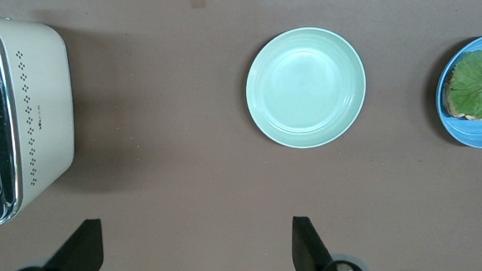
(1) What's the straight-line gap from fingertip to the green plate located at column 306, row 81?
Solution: 41.7 cm
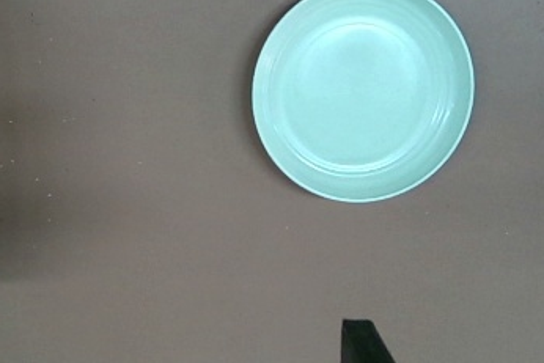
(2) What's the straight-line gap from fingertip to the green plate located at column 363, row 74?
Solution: 42.6 cm
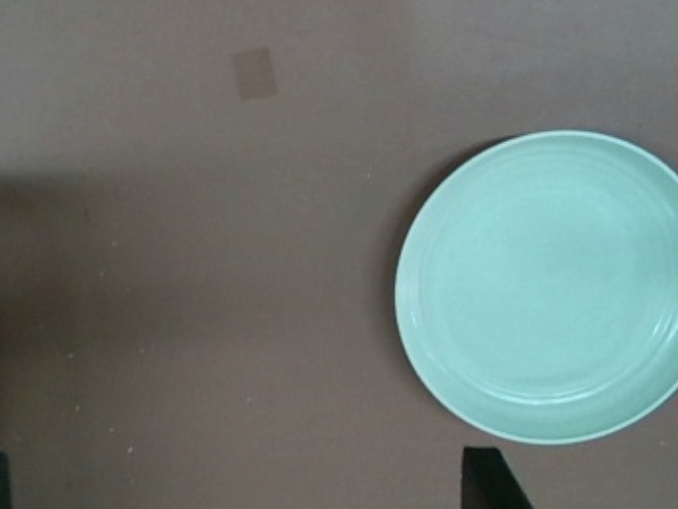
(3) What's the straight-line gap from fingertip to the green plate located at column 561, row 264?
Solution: 36.5 cm
